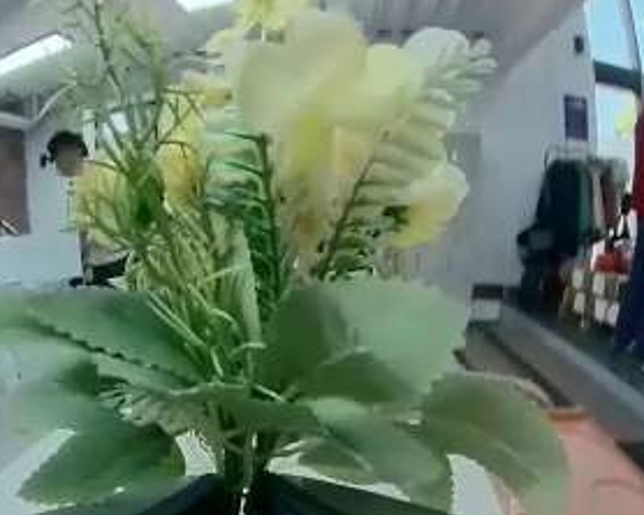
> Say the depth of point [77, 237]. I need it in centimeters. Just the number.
159.4
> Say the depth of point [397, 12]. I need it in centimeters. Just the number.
291.4
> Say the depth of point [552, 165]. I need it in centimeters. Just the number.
320.4
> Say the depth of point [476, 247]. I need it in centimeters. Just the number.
311.9
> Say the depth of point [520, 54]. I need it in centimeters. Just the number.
299.8
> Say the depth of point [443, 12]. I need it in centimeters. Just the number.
287.4
